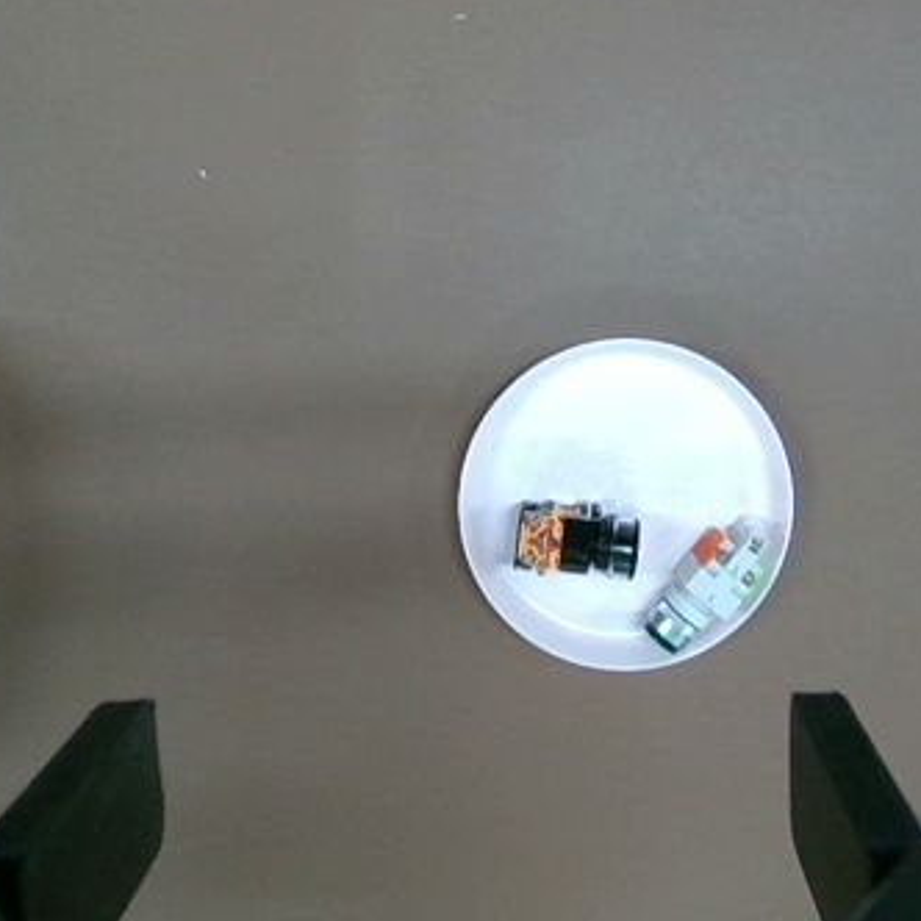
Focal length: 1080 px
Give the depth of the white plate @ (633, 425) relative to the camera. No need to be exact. 60cm, roughly.
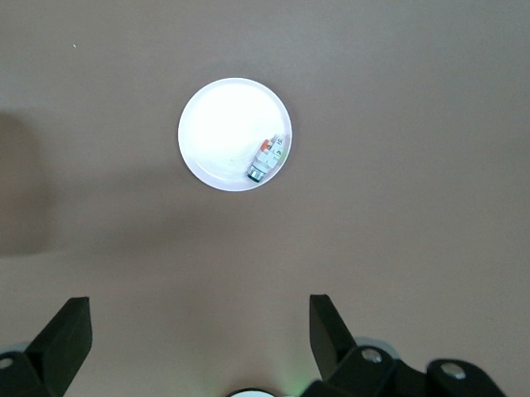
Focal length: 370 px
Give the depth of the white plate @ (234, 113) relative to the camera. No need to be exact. 61cm, roughly.
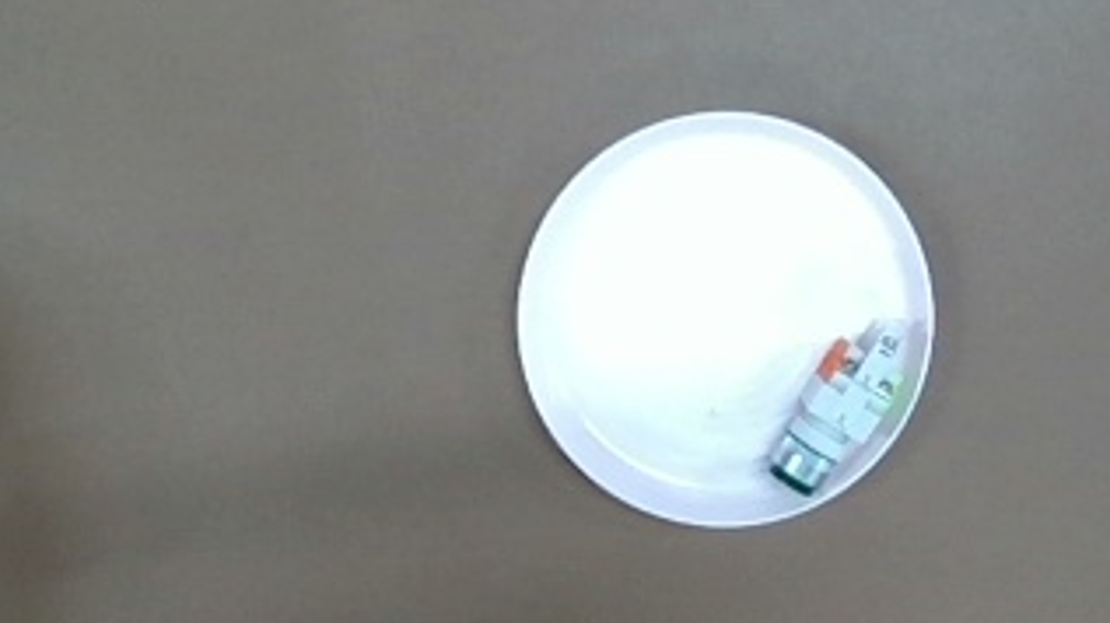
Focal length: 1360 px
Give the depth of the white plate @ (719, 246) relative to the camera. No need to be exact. 61cm, roughly.
